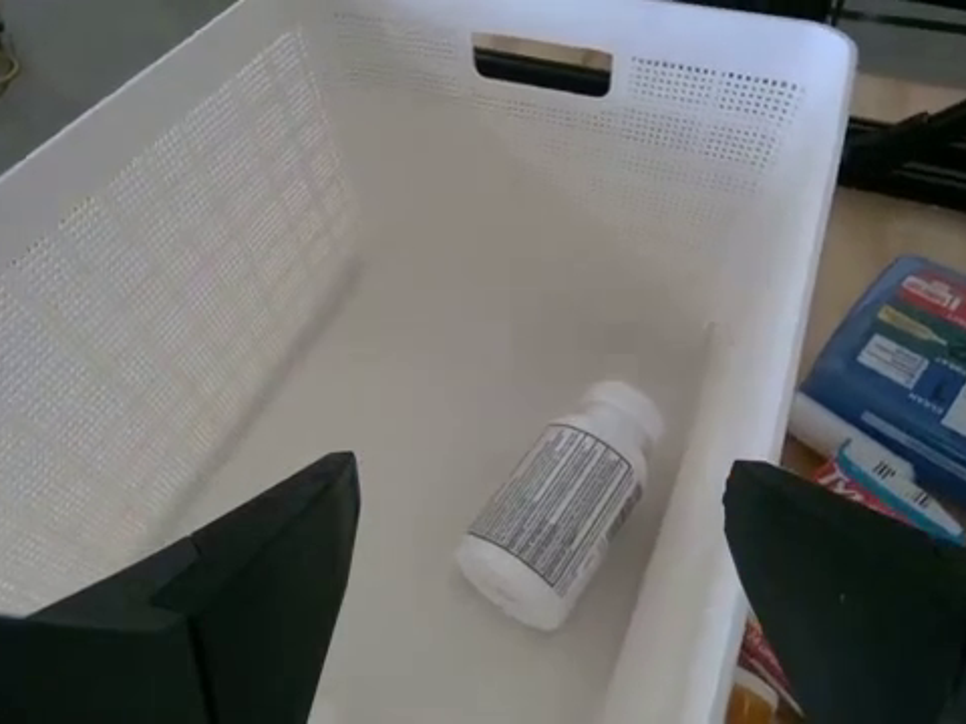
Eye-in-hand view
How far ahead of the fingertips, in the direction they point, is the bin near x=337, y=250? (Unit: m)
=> 0.375 m
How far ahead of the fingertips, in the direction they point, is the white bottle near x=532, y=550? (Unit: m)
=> 0.155 m
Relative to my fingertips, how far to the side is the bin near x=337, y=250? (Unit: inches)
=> Left by 4.6 in
